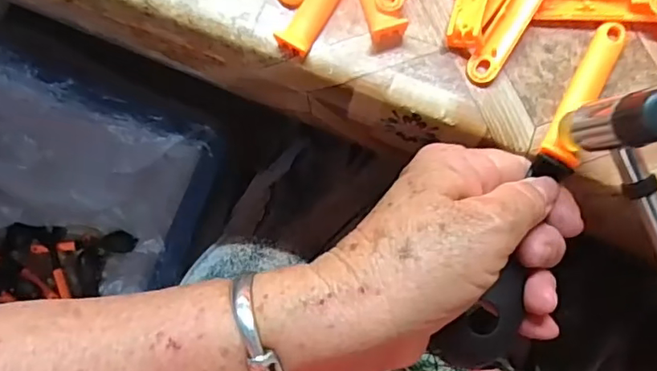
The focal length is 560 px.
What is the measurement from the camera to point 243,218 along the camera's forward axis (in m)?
0.406

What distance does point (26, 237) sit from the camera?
902mm

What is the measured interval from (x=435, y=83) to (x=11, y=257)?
845 mm

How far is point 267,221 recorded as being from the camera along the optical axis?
0.397 metres

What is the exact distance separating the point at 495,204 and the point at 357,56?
100mm

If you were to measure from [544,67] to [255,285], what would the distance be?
167 mm

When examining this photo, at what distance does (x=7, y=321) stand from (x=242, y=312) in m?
0.084

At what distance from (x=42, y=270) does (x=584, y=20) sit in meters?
0.877

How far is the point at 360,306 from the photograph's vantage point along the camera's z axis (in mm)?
193

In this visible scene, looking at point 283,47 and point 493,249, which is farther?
point 283,47

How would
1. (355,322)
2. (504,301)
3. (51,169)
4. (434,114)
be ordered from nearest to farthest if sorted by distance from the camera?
(355,322) → (504,301) → (434,114) → (51,169)

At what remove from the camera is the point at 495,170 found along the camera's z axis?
23.5 cm

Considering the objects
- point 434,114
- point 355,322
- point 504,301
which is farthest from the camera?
point 434,114

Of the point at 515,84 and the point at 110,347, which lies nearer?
the point at 110,347

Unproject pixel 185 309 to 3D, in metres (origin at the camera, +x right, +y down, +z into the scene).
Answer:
(-0.052, 0.045, 0.201)

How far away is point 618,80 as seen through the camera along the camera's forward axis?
0.848 feet

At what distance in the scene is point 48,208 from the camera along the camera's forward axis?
30.96 inches

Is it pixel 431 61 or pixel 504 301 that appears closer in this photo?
pixel 504 301

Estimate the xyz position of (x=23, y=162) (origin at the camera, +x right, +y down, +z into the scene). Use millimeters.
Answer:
(-366, -27, 679)

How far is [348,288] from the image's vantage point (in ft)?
0.640

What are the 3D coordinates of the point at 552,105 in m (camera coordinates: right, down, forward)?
(0.103, -0.036, 0.256)

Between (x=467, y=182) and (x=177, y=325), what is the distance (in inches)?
4.79

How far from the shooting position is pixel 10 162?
680mm
